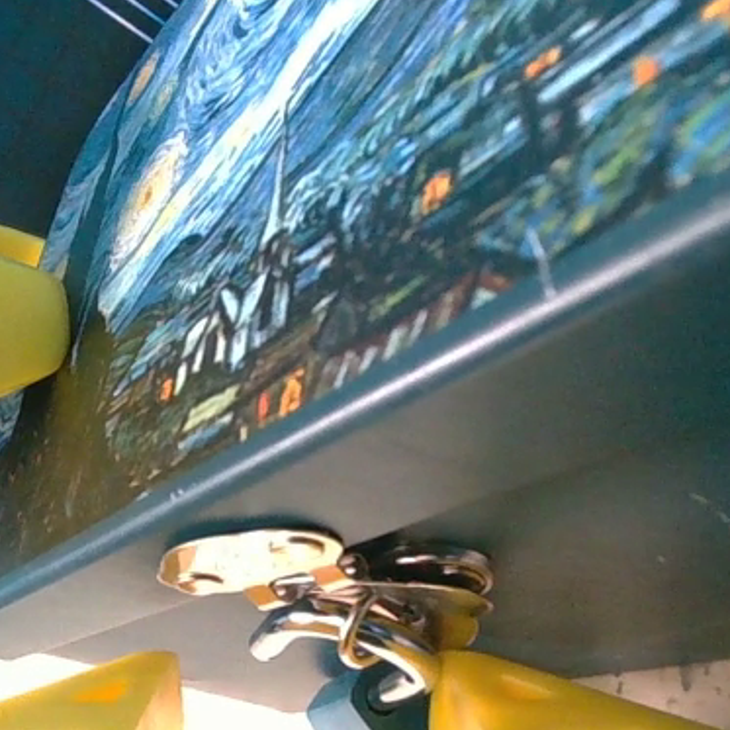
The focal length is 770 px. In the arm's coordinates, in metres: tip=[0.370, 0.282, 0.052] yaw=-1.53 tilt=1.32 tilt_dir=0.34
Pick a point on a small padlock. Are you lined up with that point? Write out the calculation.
Small padlock: at (372, 711)
Where the gripper would land, going straight down: (303, 689)
Offset right in the picture ≈ -0.005 m, ignoring height (the point only appears right of the landing spot because of the viewpoint)
Offset up in the picture ≈ 0.003 m
Picture right, in the arm's axes = (cos(yaw), sin(yaw)) = (cos(-1.53), sin(-1.53)) = (0.041, -0.999)
Picture up, in the arm's axes = (-sin(yaw), cos(yaw)) = (0.999, 0.041)
Move = offset right × picture right + offset up × picture up = -0.005 × (0.041, -0.999) + 0.003 × (0.999, 0.041) = (0.003, 0.005) m
Goal = tip + move = (0.370, 0.282) + (0.003, 0.005) = (0.373, 0.287) m
Distance to move = √(0.003² + 0.005²) = 0.006 m
Lined up (within 0.02 m)? 0.006 < 0.02, so yes
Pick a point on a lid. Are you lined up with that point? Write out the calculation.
Lid: at (447, 300)
Where the gripper would land, going straight down: (303, 689)
Offset right in the picture ≈ 0.053 m
Offset up in the picture ≈ 0.000 m
Picture right, in the arm's axes = (cos(yaw), sin(yaw)) = (cos(-1.53), sin(-1.53)) = (0.041, -0.999)
Picture up, in the arm's axes = (-sin(yaw), cos(yaw)) = (0.999, 0.041)
Move = offset right × picture right + offset up × picture up = 0.053 × (0.041, -0.999) + 0.000 × (0.999, 0.041) = (0.002, -0.053) m
Goal = tip + move = (0.370, 0.282) + (0.002, -0.053) = (0.372, 0.229) m
Distance to move = √(0.002² + (-0.053)²) = 0.053 m
Lined up (within 0.02 m)? 0.053 ≥ 0.02, so no
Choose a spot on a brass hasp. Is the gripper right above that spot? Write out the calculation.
Brass hasp: at (251, 558)
Where the gripper would land, going straight down: (303, 689)
Offset right in the picture ≈ 0.022 m, ignoring height (the point only appears left of the landing spot because of the viewpoint)
Offset up in the picture ≈ 0.000 m
Picture right, in the arm's axes = (cos(yaw), sin(yaw)) = (cos(-1.53), sin(-1.53)) = (0.041, -0.999)
Picture up, in the arm's axes = (-sin(yaw), cos(yaw)) = (0.999, 0.041)
Move = offset right × picture right + offset up × picture up = 0.022 × (0.041, -0.999) + 0.000 × (0.999, 0.041) = (0.001, -0.022) m
Goal = tip + move = (0.370, 0.282) + (0.001, -0.022) = (0.371, 0.260) m
Distance to move = √(0.001² + (-0.022)²) = 0.022 m
Lined up (within 0.02 m)? 0.022 ≥ 0.02, so no
